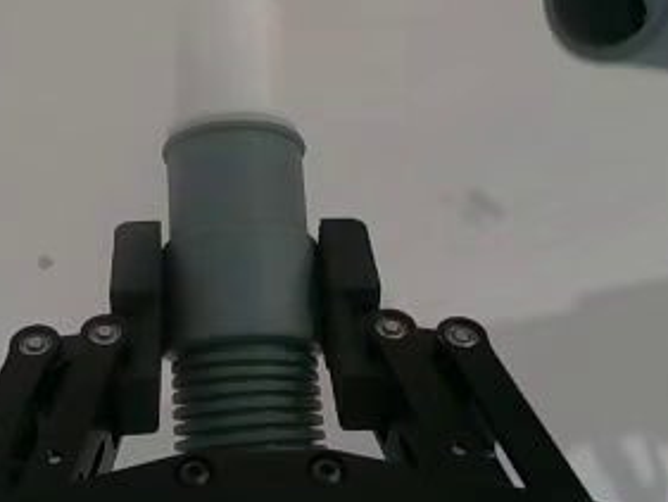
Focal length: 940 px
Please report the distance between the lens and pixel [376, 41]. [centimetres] Around 46.7 cm.
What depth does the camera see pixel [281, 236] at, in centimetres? Around 16.0 cm.
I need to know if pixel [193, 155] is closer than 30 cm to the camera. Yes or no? Yes.
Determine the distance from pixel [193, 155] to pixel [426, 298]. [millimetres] Around 228 mm.
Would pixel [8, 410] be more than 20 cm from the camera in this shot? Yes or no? No.
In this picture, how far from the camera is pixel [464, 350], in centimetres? Around 15.0 cm.
